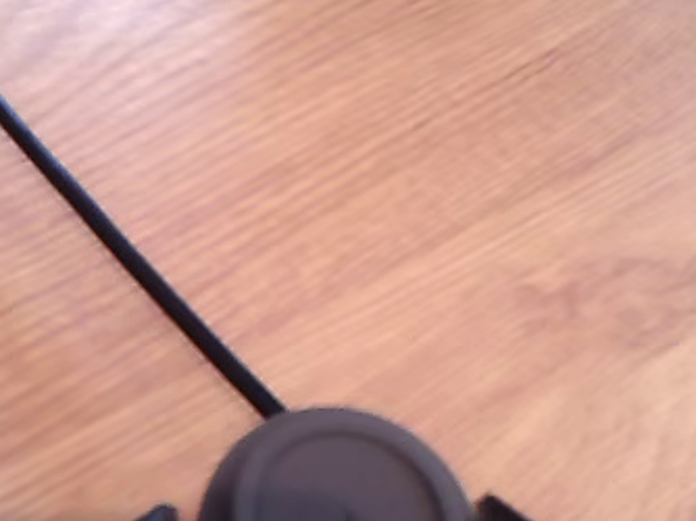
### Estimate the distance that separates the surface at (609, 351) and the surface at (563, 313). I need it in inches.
about 0.5 in

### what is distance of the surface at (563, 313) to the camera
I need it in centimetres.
about 20.1 cm

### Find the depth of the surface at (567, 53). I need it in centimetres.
about 25.6 cm

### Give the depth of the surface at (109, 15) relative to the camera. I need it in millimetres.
about 228 mm

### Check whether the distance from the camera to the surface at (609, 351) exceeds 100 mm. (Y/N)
Y

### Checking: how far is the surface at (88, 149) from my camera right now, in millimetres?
about 201 mm

